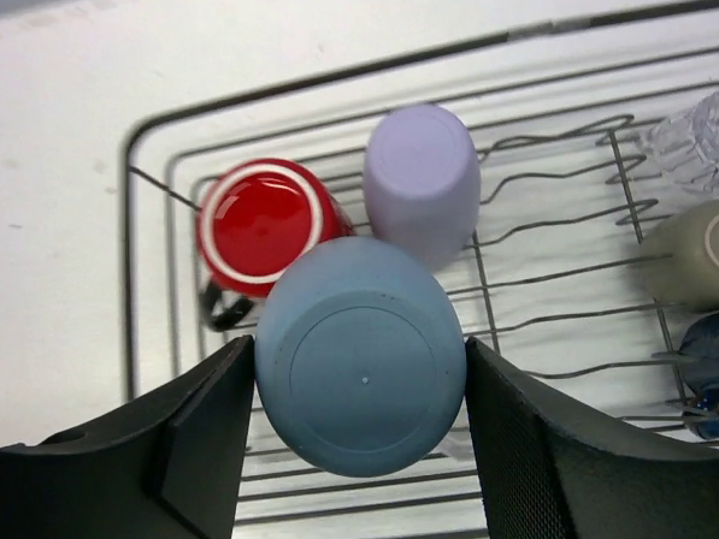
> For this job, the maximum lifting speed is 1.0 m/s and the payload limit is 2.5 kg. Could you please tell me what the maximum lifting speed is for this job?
1.0 m/s
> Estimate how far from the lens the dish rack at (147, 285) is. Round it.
That's 0.39 m.
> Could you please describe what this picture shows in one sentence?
A gripper with black fingers holds a round blue-grey object above a wire rack containing a red item, a pale purple item and several other items, on a white surface.
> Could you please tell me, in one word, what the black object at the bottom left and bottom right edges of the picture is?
Gripper
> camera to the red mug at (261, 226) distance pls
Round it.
0.27 m, roughly.
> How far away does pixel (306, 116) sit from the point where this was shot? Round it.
Pixel (306, 116) sits about 0.40 m away.
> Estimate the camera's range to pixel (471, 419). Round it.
0.13 m from the camera.
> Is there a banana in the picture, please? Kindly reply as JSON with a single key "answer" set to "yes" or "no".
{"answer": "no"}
